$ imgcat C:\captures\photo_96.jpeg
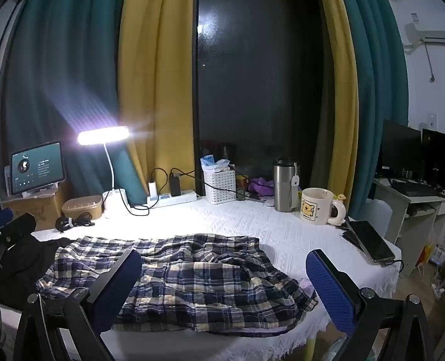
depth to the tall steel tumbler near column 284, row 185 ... 57 cm
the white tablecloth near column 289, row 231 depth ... 48 cm
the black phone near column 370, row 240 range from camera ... 35 cm
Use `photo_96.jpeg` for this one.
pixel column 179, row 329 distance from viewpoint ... 22 cm
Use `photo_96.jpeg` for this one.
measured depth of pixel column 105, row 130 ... 48 cm
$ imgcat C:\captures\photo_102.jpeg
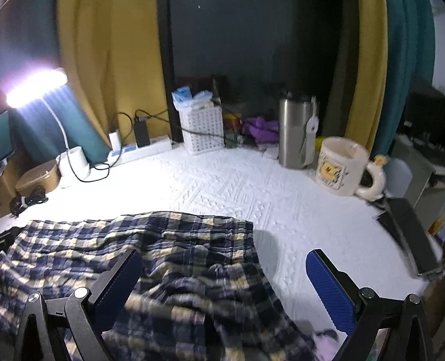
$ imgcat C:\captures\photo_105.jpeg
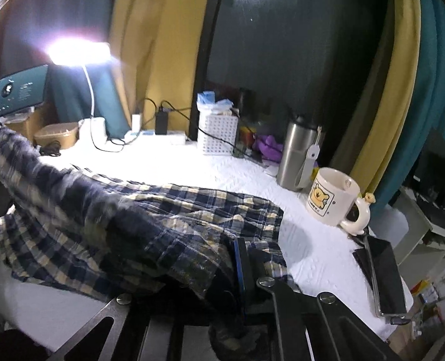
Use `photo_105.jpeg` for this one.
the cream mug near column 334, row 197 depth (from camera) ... 31 cm
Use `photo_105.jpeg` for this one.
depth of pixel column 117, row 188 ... 33 cm
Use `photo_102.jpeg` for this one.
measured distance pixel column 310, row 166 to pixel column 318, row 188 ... 7 cm
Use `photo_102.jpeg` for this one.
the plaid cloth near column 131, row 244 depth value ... 23 cm
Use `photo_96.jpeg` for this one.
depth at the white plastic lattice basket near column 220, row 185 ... 68 cm
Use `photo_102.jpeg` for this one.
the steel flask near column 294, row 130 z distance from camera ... 35 cm
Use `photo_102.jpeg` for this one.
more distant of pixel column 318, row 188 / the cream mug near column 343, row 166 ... pixel column 318, row 188
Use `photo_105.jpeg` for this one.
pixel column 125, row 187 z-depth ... 34 cm
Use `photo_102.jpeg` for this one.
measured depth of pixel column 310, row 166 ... 40 cm
